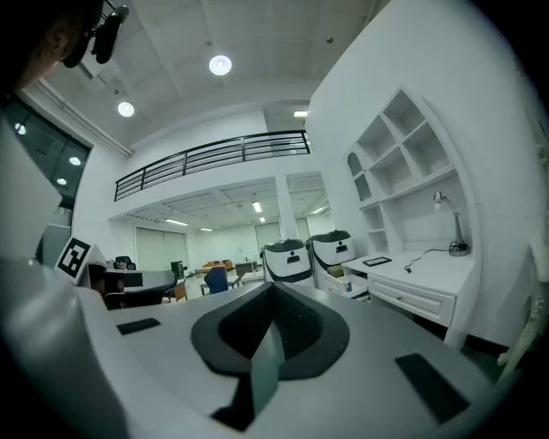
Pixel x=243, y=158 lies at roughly 2.71 m from the camera.
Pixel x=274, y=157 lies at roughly 2.52 m from the camera.
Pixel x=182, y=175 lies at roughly 2.66 m from the camera.
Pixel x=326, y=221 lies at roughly 6.27 m from the camera.
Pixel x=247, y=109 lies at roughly 3.07 m from the camera.
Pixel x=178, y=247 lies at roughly 5.79 m from the camera.
